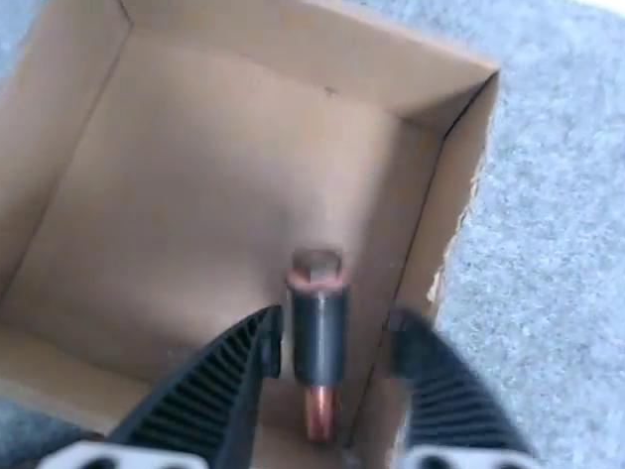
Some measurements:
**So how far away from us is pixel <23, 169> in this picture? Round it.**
The depth is 17 cm.

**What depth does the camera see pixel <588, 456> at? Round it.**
About 18 cm.

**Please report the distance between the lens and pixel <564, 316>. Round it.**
That's 19 cm.

